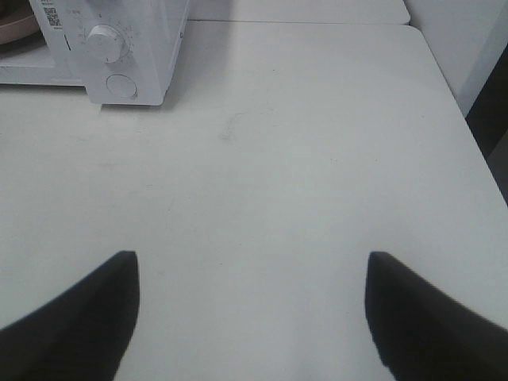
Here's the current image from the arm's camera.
If I slice the image with a vertical cut through the gripper, which piece, left or right, would contain the button located at (121, 85)?
=> Left
Which side edge of the image, left or right, would the microwave located at (115, 48) reach if pushed sideways along the longest route out?
=> Right
